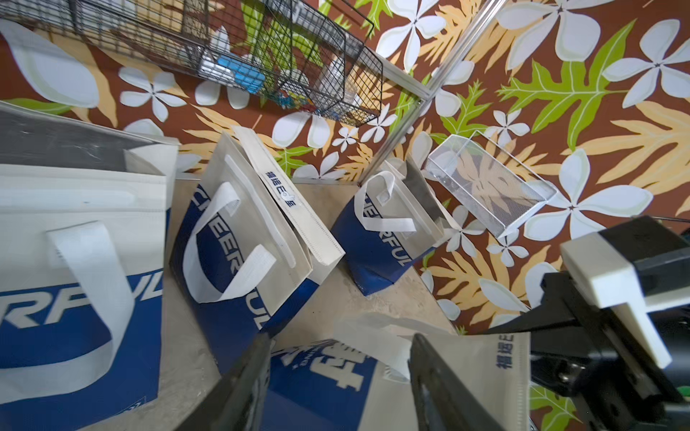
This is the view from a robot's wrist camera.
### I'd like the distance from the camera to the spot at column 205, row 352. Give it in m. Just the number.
0.370

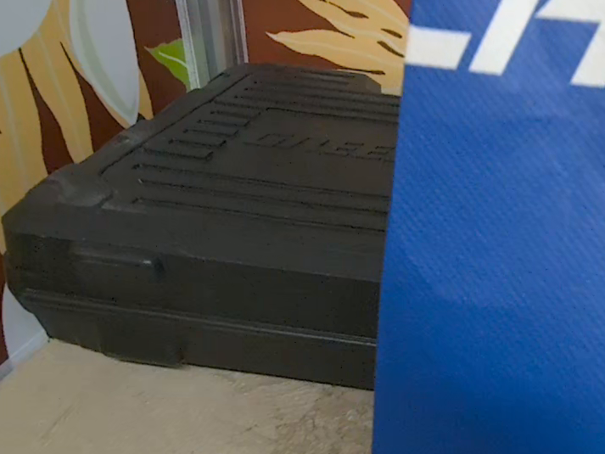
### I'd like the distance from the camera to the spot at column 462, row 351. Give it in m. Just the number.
0.114

